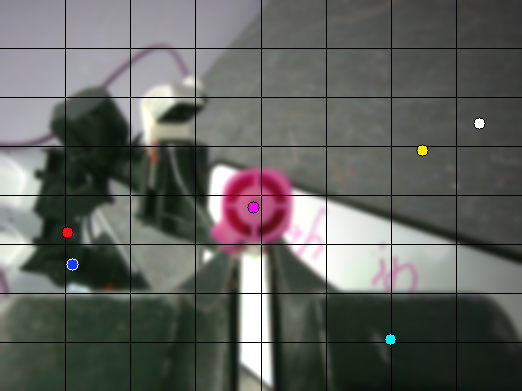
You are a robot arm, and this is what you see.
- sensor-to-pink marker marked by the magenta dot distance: 7 centimetres
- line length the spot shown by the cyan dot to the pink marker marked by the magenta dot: 4 centimetres
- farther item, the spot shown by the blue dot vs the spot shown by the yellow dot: The spot shown by the blue dot
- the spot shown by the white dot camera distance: 37 centimetres
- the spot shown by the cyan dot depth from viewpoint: 3 centimetres
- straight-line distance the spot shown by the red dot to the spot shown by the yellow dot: 50 centimetres
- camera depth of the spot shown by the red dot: 47 centimetres
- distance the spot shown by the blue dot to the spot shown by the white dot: 57 centimetres
